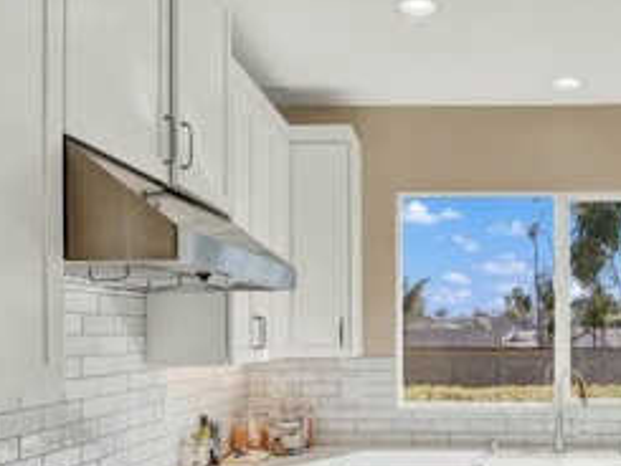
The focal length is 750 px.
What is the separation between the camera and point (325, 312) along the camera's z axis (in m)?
3.61

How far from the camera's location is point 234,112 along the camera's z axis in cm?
283

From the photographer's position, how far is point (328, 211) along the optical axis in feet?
12.1

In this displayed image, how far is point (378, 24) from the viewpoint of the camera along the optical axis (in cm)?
299

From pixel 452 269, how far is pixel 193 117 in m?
2.03

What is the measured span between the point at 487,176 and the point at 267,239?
1.35 meters

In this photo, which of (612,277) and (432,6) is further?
(612,277)

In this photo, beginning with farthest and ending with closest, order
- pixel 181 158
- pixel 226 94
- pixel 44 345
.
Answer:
pixel 226 94 → pixel 181 158 → pixel 44 345

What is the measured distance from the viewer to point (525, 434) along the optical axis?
3650 millimetres

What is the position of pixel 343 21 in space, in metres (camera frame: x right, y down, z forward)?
(0.15, -0.79, 2.99)

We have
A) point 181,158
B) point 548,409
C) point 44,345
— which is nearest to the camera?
point 44,345

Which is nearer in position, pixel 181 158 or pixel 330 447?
pixel 181 158

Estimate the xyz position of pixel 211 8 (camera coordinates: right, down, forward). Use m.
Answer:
(-0.28, -0.68, 2.53)

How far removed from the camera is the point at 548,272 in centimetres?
385

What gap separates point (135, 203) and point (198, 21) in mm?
1000

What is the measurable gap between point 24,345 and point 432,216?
9.29 feet

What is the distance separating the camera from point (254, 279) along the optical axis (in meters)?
2.04

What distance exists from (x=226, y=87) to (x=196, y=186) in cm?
47

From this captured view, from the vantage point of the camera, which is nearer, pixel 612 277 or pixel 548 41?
pixel 548 41

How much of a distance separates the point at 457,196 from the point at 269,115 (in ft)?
3.80

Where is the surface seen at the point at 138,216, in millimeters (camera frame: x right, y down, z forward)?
(-328, -24, 1574)

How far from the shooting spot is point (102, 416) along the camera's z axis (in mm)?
2423

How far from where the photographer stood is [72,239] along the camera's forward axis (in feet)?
5.22
